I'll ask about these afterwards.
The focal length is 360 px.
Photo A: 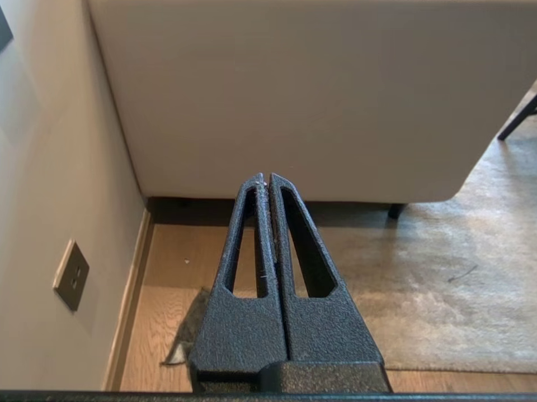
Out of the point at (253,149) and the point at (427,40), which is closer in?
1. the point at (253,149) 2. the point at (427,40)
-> 2. the point at (427,40)
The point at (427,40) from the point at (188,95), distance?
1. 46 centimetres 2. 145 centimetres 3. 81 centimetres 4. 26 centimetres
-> 1. 46 centimetres
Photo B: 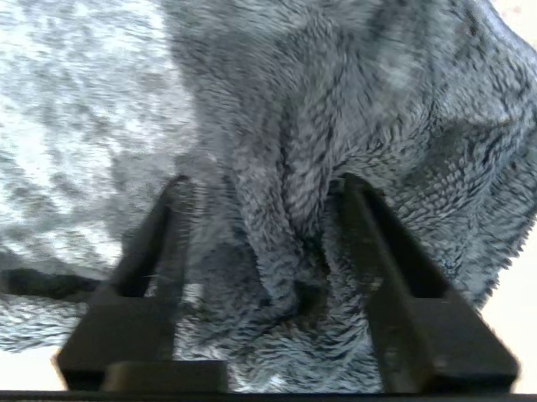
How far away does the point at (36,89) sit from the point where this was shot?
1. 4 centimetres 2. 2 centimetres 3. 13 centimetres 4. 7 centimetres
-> 3. 13 centimetres
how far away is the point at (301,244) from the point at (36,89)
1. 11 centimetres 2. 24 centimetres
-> 1. 11 centimetres
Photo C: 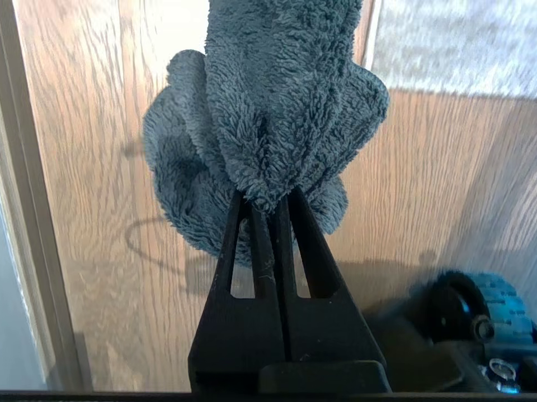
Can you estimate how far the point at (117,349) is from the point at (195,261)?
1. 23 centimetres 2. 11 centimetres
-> 1. 23 centimetres
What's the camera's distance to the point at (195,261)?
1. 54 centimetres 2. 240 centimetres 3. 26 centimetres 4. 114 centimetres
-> 1. 54 centimetres
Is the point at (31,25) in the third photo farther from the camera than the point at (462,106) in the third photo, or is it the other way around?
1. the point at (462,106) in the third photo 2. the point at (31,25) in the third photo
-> 1. the point at (462,106) in the third photo
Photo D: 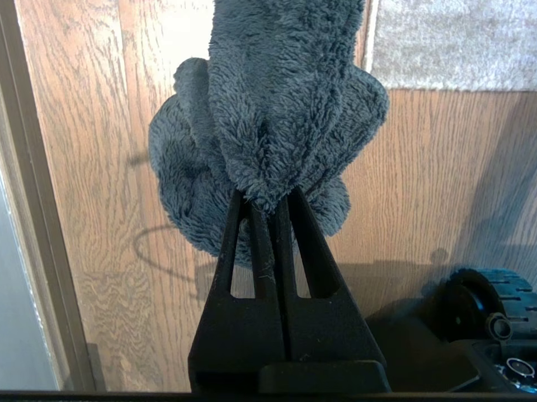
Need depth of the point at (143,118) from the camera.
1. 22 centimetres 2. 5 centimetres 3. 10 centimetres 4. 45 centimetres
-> 4. 45 centimetres
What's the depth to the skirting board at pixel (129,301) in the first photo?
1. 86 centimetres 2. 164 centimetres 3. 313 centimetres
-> 1. 86 centimetres
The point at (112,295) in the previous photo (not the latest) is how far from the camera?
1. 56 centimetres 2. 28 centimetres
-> 1. 56 centimetres
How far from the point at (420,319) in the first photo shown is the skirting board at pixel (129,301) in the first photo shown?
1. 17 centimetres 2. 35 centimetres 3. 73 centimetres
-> 3. 73 centimetres
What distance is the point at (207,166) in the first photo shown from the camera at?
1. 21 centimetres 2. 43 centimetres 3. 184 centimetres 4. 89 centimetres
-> 4. 89 centimetres
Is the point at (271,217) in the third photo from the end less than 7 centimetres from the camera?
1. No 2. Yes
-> 1. No
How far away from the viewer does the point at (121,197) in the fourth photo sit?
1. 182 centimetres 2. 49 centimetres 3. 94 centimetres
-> 2. 49 centimetres
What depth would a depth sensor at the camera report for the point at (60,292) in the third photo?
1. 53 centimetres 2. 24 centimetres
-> 1. 53 centimetres
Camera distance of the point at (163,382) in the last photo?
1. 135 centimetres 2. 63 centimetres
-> 2. 63 centimetres
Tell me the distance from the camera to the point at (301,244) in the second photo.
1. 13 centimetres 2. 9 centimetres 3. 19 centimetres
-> 1. 13 centimetres
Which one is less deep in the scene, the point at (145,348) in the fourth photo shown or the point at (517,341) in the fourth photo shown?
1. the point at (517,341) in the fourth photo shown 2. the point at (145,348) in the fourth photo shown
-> 1. the point at (517,341) in the fourth photo shown
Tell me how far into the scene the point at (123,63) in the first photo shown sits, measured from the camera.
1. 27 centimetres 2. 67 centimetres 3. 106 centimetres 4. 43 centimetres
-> 2. 67 centimetres
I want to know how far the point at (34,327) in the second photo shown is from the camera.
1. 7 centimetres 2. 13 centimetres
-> 2. 13 centimetres
